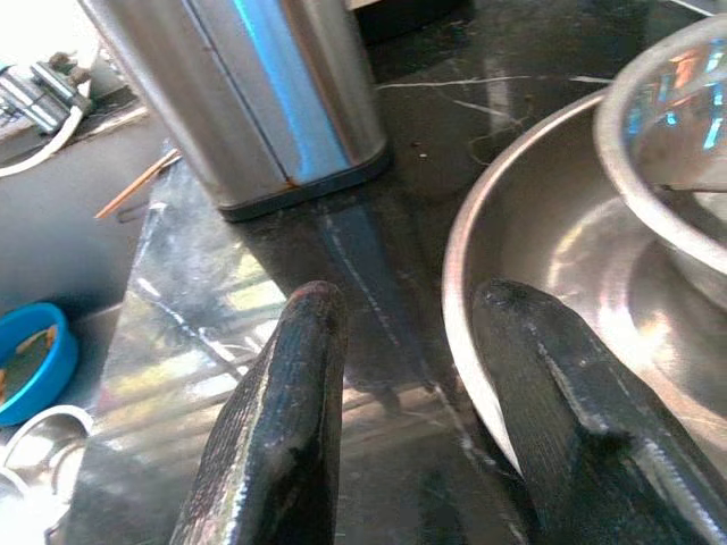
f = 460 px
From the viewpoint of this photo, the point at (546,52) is thirty centimetres away.
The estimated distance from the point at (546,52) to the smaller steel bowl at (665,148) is nineteen centimetres.
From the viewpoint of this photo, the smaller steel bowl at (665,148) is fourteen centimetres away.
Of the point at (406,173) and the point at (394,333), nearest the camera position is the point at (394,333).
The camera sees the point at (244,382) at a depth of seven centimetres.
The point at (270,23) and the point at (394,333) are fourteen centimetres apart.
